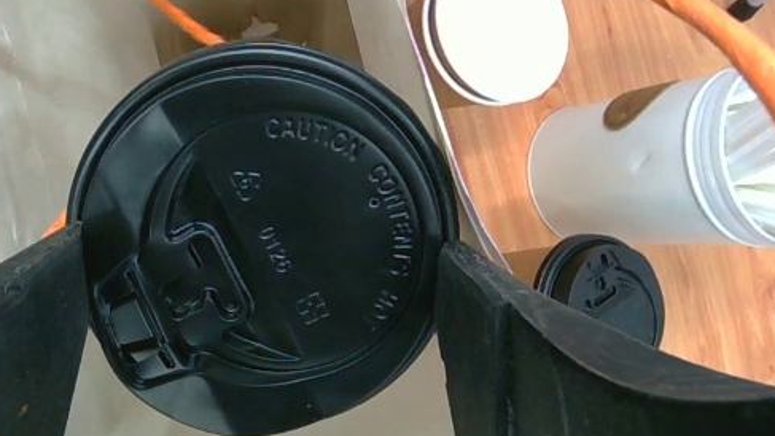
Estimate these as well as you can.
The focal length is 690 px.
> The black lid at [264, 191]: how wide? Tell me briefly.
Width-wise, the black lid at [264, 191] comes in at 3.0 in.
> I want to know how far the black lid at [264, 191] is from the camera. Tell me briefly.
The distance from the camera to the black lid at [264, 191] is 5.5 in.
